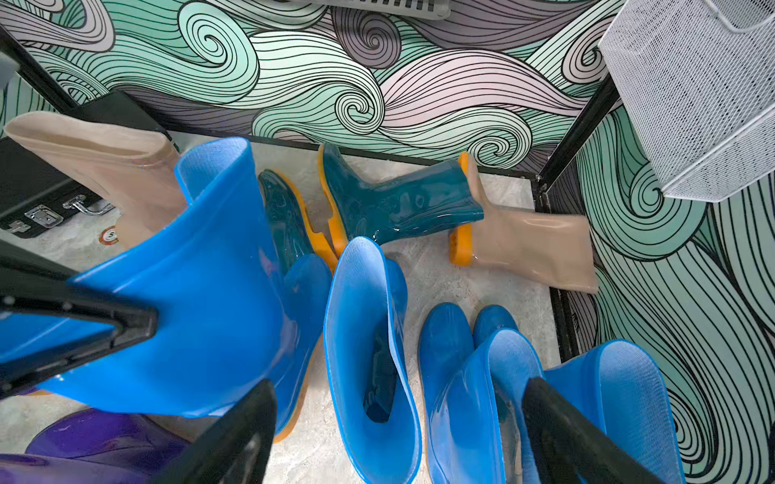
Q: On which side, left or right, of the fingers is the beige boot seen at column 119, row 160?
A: left
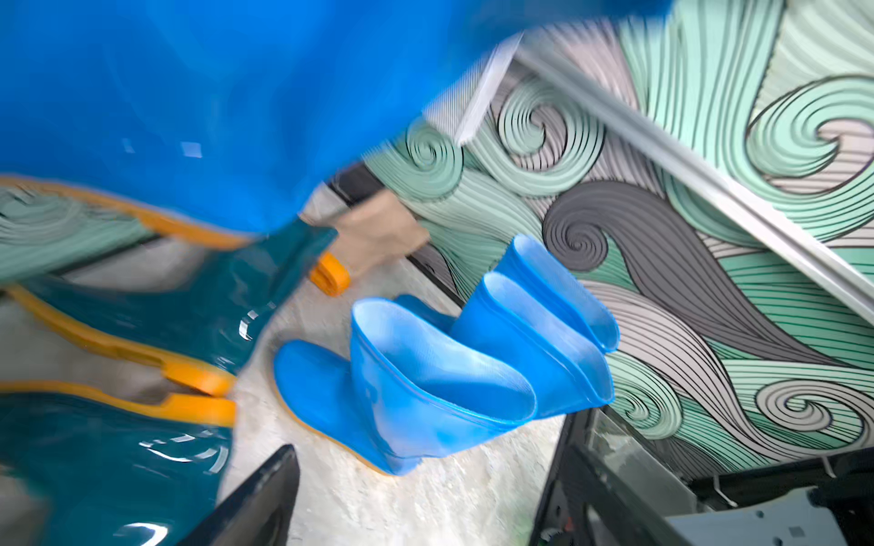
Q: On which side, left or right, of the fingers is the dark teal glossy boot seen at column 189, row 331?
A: left
